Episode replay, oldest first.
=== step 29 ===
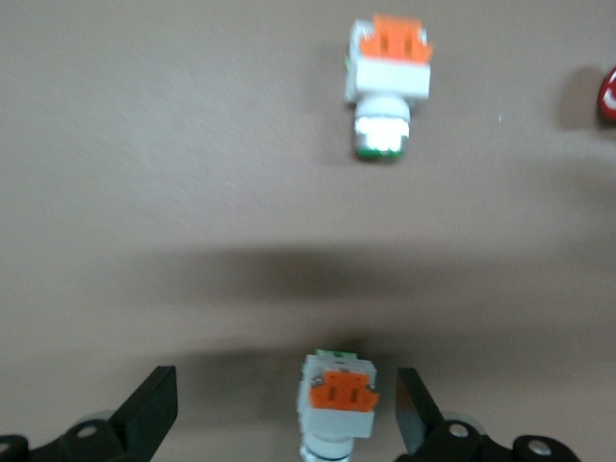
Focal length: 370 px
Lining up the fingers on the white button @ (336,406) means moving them one inch right and one inch down.
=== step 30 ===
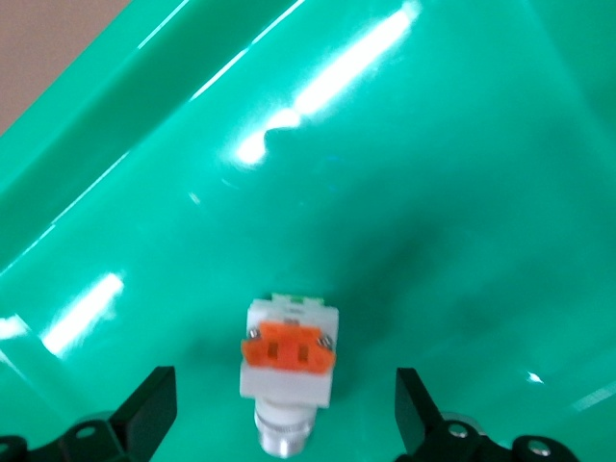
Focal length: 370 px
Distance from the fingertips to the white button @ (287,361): one inch.
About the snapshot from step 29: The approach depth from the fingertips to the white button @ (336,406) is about one inch.
